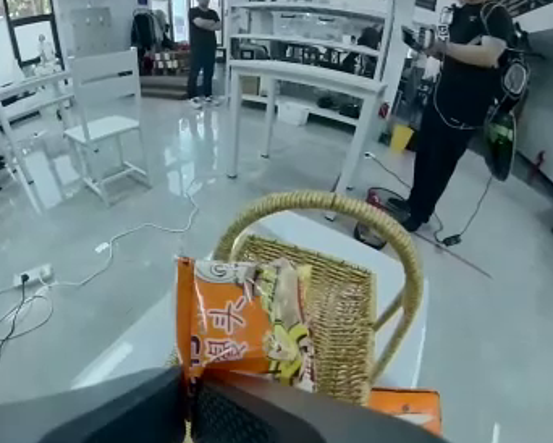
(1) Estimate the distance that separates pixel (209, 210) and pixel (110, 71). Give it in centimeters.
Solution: 91.8 cm
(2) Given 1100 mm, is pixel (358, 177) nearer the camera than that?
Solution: No
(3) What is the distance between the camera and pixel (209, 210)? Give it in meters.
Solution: 1.372 m
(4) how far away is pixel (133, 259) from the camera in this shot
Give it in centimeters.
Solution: 98.0 cm
